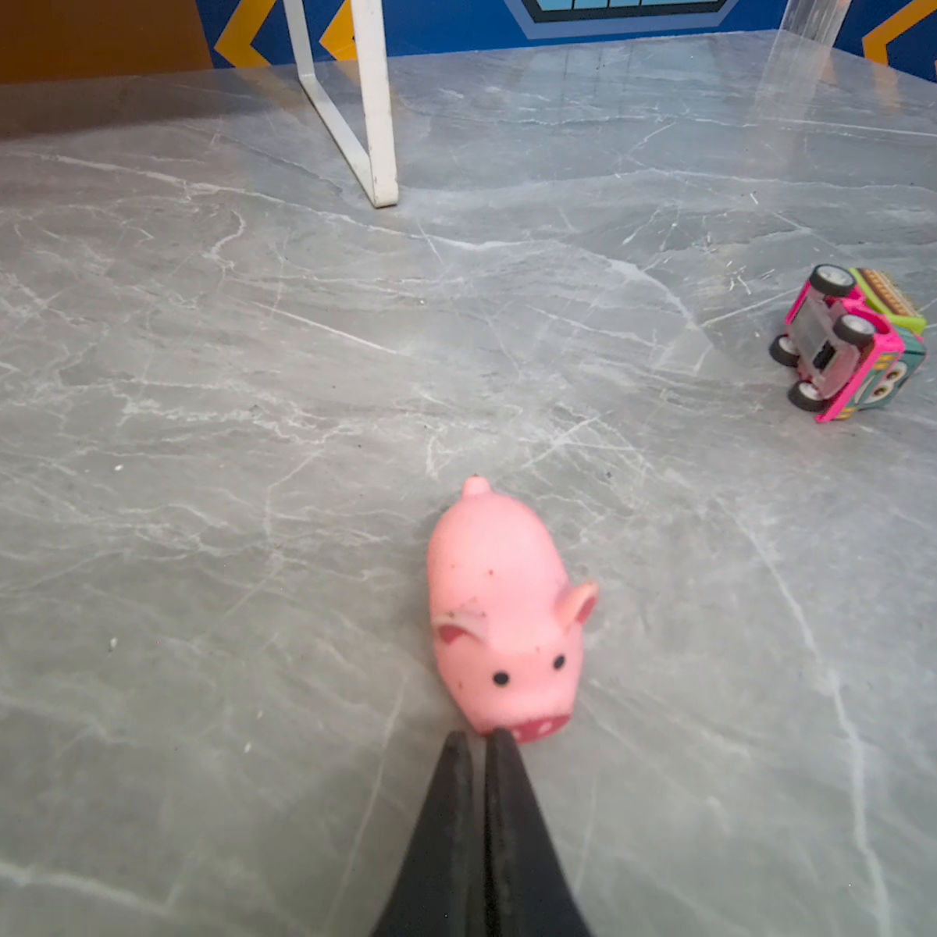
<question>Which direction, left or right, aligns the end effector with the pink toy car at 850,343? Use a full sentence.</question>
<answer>In this image, the pink toy car at 850,343 sits on the gripper's right.</answer>
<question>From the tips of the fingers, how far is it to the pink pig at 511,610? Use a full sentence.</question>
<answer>The pink pig at 511,610 is located 2.6 centimetres from the end effector's fingertips.</answer>
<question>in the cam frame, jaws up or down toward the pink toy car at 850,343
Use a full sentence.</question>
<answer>As shown by the wrist cam, the gripper reaches the pink toy car at 850,343 in aim by moving up.</answer>
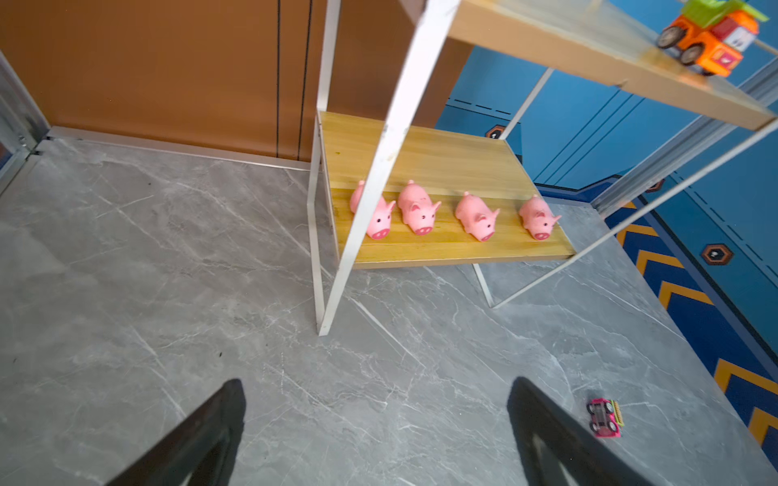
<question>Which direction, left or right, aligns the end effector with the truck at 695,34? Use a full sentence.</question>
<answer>In this image, the truck at 695,34 sits on the gripper's right.</answer>
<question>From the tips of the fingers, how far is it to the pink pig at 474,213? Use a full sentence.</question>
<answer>The pink pig at 474,213 is located 21.8 centimetres from the end effector's fingertips.</answer>
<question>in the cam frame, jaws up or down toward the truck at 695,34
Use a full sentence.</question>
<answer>As shown by the wrist cam, the gripper reaches the truck at 695,34 in aim by moving up.</answer>
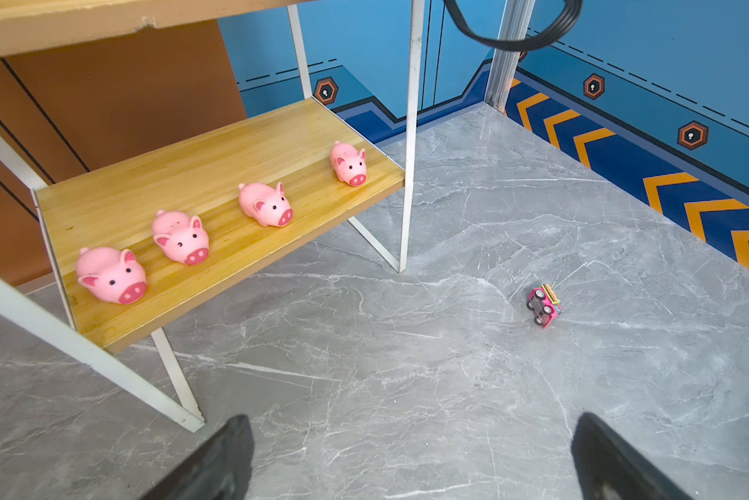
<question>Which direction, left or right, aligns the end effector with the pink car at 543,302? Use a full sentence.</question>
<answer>In this image, the pink car at 543,302 sits on the gripper's right.</answer>
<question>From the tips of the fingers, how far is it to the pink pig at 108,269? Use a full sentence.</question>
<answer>The pink pig at 108,269 is located 25.1 centimetres from the end effector's fingertips.</answer>
